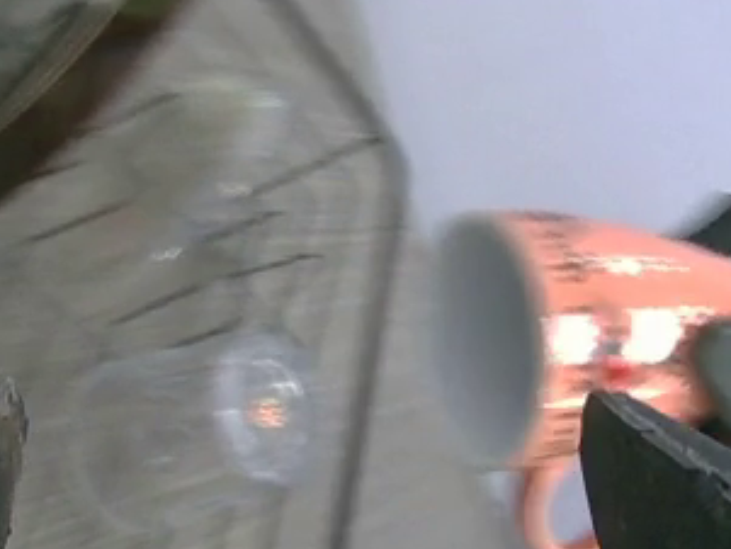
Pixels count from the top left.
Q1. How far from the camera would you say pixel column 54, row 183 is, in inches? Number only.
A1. 19.5

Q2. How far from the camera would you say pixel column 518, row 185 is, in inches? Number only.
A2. 35.2

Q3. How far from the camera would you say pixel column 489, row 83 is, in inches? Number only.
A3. 35.7

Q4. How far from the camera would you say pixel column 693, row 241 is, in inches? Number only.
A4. 13.8

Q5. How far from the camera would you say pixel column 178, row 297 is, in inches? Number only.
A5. 21.8

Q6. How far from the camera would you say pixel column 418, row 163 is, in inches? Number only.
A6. 37.2

